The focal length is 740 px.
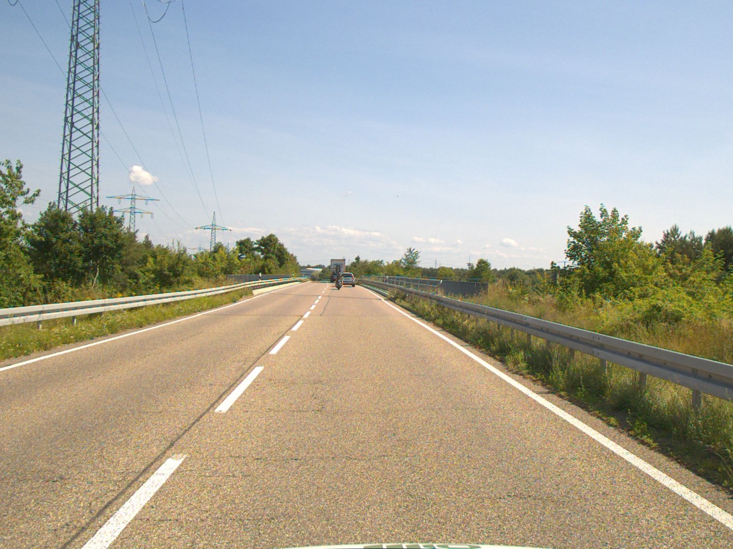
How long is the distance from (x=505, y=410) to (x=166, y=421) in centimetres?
377

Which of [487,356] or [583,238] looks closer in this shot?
[487,356]

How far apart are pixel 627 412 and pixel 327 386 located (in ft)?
13.5

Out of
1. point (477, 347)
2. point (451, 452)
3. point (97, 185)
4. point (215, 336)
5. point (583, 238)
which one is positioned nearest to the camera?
point (451, 452)

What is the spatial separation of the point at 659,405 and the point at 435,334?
37.0ft

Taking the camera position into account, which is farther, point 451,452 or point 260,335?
point 260,335

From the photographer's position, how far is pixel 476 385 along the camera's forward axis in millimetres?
10287

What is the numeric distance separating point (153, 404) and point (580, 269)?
2467 centimetres

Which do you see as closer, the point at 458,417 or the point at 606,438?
the point at 606,438

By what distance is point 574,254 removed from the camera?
31.2m

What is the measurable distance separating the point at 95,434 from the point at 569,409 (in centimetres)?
514

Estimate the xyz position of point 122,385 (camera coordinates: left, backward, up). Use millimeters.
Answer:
(3329, -10157, -1449)

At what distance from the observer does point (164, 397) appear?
929 cm

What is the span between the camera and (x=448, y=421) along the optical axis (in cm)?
786

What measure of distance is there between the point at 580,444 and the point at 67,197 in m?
65.2

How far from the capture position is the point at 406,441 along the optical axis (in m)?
6.89

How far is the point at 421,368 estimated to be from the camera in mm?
12186

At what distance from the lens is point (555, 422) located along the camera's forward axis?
7735mm

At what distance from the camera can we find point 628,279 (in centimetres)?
2655

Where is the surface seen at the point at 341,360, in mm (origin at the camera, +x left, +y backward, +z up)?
(452, -13243, -1475)

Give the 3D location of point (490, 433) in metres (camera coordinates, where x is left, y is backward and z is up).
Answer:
(-1.21, -7.17, -1.48)

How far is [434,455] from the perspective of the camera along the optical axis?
6.33 meters

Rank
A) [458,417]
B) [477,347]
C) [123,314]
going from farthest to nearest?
[123,314] → [477,347] → [458,417]
